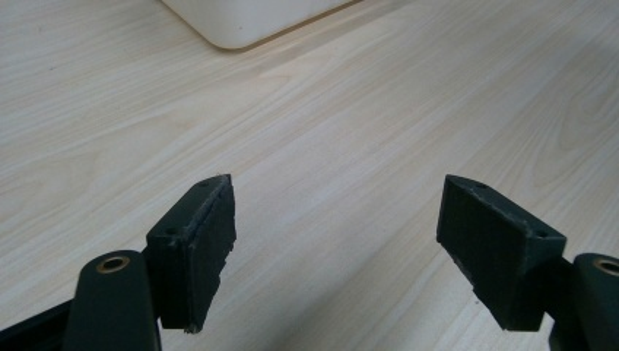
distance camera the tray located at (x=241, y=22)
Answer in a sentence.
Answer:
Its depth is about 225 millimeters.
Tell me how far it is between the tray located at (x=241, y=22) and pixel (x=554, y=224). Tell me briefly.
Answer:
About 237 millimeters.
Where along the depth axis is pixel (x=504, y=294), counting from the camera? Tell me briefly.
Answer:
Roughly 72 millimeters from the viewpoint.
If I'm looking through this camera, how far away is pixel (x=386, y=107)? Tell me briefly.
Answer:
Somewhere near 222 millimeters.
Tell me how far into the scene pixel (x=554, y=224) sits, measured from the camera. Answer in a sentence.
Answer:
Its depth is about 178 millimeters.
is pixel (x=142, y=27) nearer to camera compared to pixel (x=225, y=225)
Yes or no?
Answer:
No
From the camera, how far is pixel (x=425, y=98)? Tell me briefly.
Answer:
Somewhere near 230 millimeters.
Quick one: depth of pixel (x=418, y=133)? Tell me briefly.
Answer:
210 millimeters from the camera.
